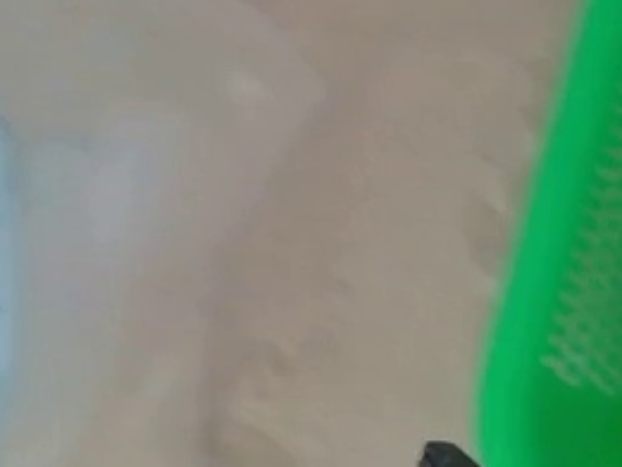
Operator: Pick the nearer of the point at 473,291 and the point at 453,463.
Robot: point at 453,463
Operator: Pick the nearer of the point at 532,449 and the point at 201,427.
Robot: point at 532,449
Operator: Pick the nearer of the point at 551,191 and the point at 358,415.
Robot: point at 551,191
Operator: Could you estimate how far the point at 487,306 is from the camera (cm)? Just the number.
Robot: 42.4
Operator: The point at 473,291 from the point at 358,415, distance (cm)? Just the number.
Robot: 7.8
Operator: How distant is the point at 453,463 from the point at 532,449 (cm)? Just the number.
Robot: 23.2
